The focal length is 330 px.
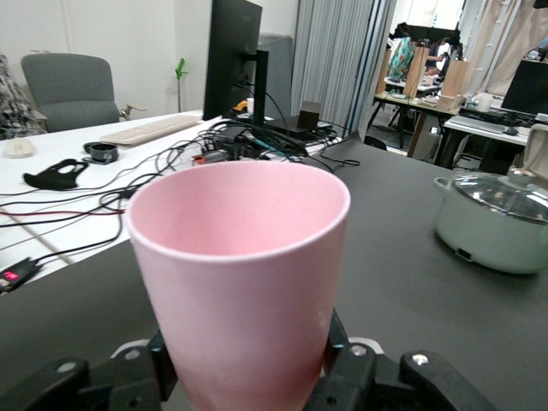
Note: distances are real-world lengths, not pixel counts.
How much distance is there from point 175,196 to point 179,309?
0.048 metres

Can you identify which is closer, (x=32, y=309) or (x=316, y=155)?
(x=32, y=309)

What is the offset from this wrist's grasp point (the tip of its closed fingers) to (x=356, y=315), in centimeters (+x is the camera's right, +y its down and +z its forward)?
(13.9, 10.9, 36.8)

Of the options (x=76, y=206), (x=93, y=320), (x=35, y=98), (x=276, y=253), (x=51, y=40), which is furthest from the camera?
(x=51, y=40)

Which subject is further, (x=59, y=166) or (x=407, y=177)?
(x=407, y=177)

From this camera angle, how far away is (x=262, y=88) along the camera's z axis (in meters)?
1.091

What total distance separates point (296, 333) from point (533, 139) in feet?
7.153

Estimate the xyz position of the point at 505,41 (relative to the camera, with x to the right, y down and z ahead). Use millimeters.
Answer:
(2066, -1514, 2974)

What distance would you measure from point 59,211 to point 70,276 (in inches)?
9.20

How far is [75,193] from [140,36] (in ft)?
6.362

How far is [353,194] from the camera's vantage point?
935mm

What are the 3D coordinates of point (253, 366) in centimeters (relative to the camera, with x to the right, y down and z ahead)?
(-0.7, 4.6, 9.6)

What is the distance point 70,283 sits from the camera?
0.518m

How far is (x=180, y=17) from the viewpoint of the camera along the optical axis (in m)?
2.414

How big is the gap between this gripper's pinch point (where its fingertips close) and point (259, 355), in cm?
7.3

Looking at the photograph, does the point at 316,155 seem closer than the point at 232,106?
No

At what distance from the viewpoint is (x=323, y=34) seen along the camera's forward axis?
2.378 meters

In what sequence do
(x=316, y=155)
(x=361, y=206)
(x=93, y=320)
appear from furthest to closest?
1. (x=316, y=155)
2. (x=361, y=206)
3. (x=93, y=320)

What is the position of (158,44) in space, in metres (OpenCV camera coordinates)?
(-0.856, -1.190, 2.389)

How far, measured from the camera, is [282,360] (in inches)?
3.87

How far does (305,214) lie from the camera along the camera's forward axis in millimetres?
128

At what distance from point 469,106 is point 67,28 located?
2648 mm

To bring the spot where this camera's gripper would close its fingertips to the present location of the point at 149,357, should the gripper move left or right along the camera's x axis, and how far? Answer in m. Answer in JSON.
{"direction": "left", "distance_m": 0.034}

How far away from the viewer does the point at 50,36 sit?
1.854 metres

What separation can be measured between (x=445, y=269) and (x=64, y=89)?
202.5 cm

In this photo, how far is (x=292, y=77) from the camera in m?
2.651

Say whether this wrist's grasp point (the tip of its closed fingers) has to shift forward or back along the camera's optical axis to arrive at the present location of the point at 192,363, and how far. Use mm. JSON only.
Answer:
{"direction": "back", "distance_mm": 64}
